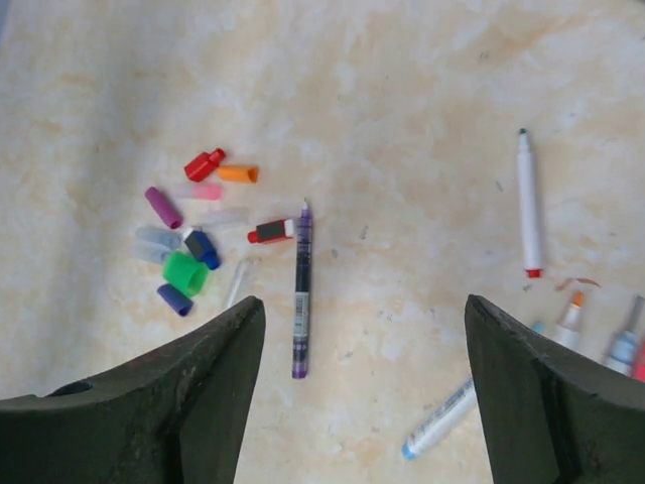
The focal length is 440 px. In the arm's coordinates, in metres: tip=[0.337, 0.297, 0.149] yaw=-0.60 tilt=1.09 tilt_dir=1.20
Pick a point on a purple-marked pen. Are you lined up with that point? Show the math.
Purple-marked pen: at (303, 229)
Going straight down, the gripper lands at: (450, 312)
Error right in the image ≈ -0.099 m
Error up in the image ≈ 0.056 m
Image right, in the arm's axes = (cos(yaw), sin(yaw)) = (cos(-0.60), sin(-0.60)) = (0.825, -0.565)
Image up, in the arm's axes = (-sin(yaw), cos(yaw)) = (0.565, 0.825)
Move = error right * image right + error up * image up = -0.099 * (0.825, -0.565) + 0.056 * (0.565, 0.825) = (-0.050, 0.102) m
Goal = tip + move = (0.337, 0.297) + (-0.050, 0.102) = (0.287, 0.399) m
Distance to move = sqrt((-0.050)^2 + 0.102^2) = 0.114 m
Lined up (within 0.02 m)? 0.114 >= 0.02, so no
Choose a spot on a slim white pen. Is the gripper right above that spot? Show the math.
Slim white pen: at (529, 214)
Going straight down, the gripper lands at: (450, 312)
Error right in the image ≈ 0.048 m
Error up in the image ≈ 0.055 m
Image right, in the arm's axes = (cos(yaw), sin(yaw)) = (cos(-0.60), sin(-0.60)) = (0.825, -0.565)
Image up, in the arm's axes = (-sin(yaw), cos(yaw)) = (0.565, 0.825)
Move = error right * image right + error up * image up = 0.048 * (0.825, -0.565) + 0.055 * (0.565, 0.825) = (0.071, 0.018) m
Goal = tip + move = (0.337, 0.297) + (0.071, 0.018) = (0.408, 0.315) m
Distance to move = sqrt(0.071^2 + 0.018^2) = 0.073 m
Lined up (within 0.02 m)? 0.073 >= 0.02, so no
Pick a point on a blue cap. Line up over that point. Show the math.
Blue cap: at (176, 299)
Going straight down, the gripper lands at: (450, 312)
Error right in the image ≈ -0.213 m
Error up in the image ≈ 0.009 m
Image right, in the arm's axes = (cos(yaw), sin(yaw)) = (cos(-0.60), sin(-0.60)) = (0.825, -0.565)
Image up, in the arm's axes = (-sin(yaw), cos(yaw)) = (0.565, 0.825)
Move = error right * image right + error up * image up = -0.213 * (0.825, -0.565) + 0.009 * (0.565, 0.825) = (-0.171, 0.128) m
Goal = tip + move = (0.337, 0.297) + (-0.171, 0.128) = (0.166, 0.425) m
Distance to move = sqrt((-0.171)^2 + 0.128^2) = 0.214 m
Lined up before moving (within 0.02 m)? 0.214 >= 0.02, so no
